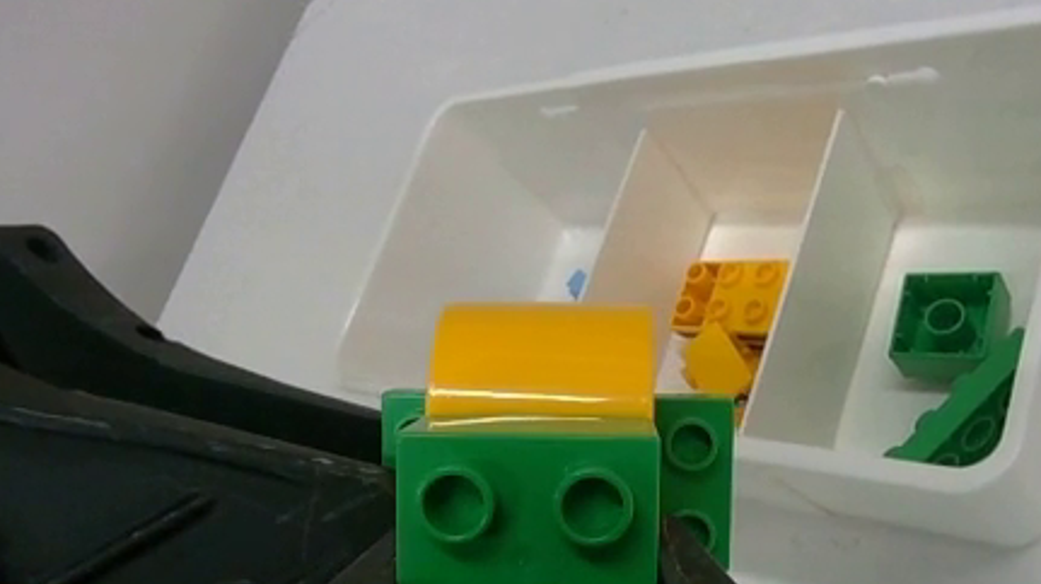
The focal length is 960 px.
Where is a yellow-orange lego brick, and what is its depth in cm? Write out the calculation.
Pixel: (503, 358)
Endpoints: (431, 361), (655, 361)
Size in the image = 655 − 431 = 224 px
Physical size ≈ 3.1 cm
Distance from the camera = focal length × physical size / size in the image = 960 × 3.1 / 224 = 13.3 cm
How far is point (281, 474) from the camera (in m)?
0.159
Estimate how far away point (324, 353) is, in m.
0.573
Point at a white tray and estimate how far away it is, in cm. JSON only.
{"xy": [873, 155], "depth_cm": 33.8}
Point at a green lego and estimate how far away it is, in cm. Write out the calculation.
Pixel: (952, 317)
Endpoints: (949, 273), (949, 382)
Size in the image = 382 − 273 = 109 px
Physical size ≈ 3.6 cm
Distance from the camera = focal length × physical size / size in the image = 960 × 3.6 / 109 = 31.7 cm
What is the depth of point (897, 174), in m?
0.344
